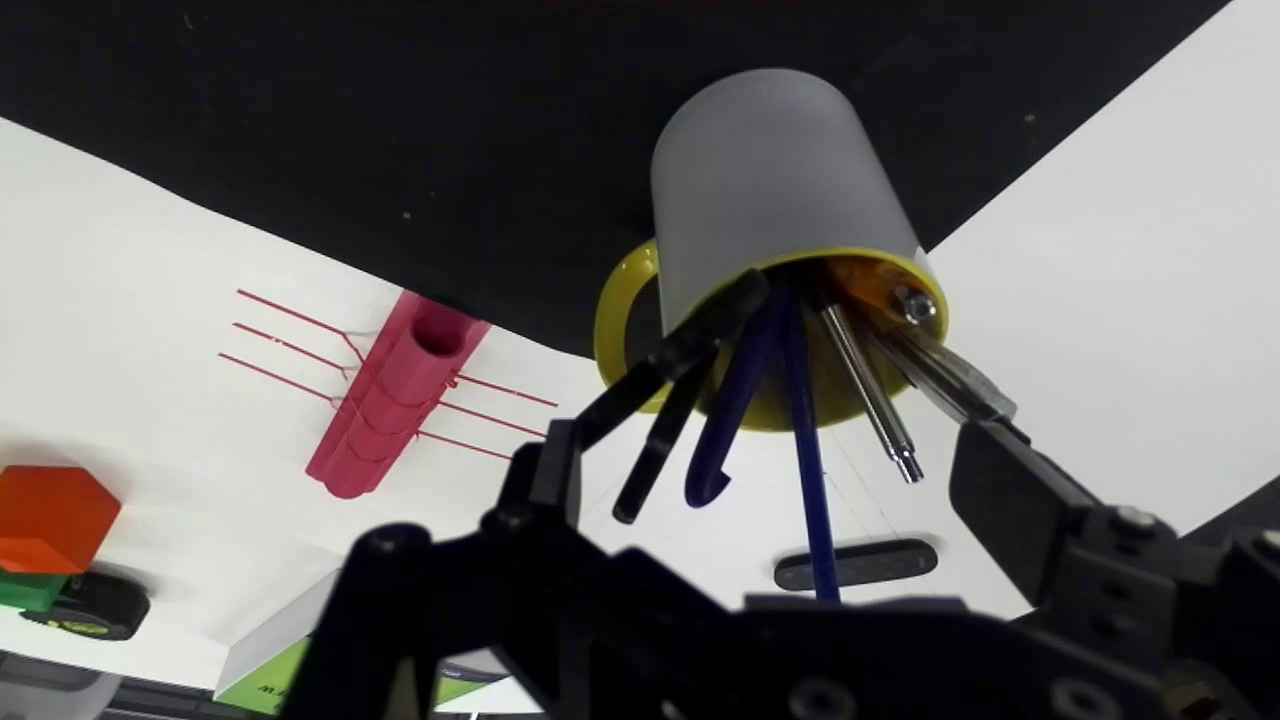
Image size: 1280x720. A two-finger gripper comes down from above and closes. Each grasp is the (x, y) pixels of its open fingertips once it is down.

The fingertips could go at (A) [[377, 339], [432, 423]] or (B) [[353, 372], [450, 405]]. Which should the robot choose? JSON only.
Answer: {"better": "B", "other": "slips"}

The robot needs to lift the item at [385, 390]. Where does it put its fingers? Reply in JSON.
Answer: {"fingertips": [[329, 386], [446, 429]]}

